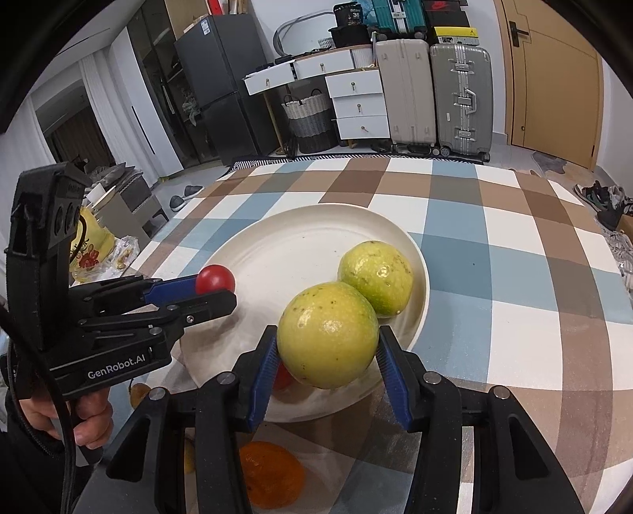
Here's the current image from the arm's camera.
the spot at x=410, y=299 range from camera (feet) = 0.6
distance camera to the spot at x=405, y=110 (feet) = 5.0
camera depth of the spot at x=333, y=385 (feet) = 0.3
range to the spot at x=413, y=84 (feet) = 4.4
